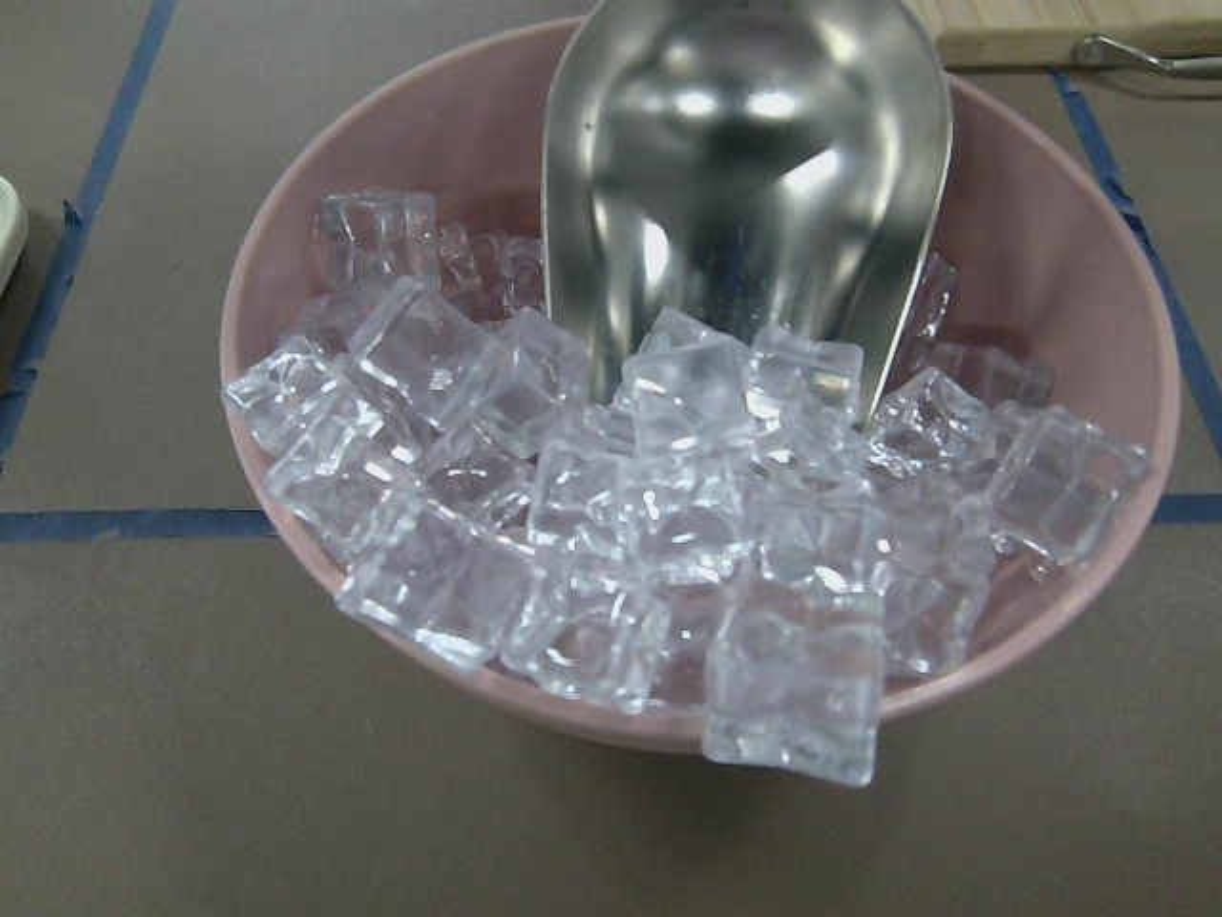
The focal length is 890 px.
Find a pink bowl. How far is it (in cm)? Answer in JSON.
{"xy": [1058, 287], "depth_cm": 21.7}
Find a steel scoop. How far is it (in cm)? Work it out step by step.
Position in the image: (749, 151)
Endpoints: (544, 197), (936, 209)
Apparent span = sqrt((936 - 544)^2 + (209 - 197)^2) = 392 px
Actual span: about 9.8 cm
Depth = focal length * actual span / apparent span = 890 * 9.8 / 392 = 22.2 cm
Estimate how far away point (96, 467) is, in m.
0.281
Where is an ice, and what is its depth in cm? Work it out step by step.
Position in the image: (1058, 491)
Endpoints: (1011, 451), (1115, 518)
Apparent span = sqrt((1115 - 1011)^2 + (518 - 451)^2) = 124 px
Actual span: about 2.7 cm
Depth = focal length * actual span / apparent span = 890 * 2.7 / 124 = 19.4 cm
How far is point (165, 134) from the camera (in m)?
0.361
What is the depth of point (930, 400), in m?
0.219
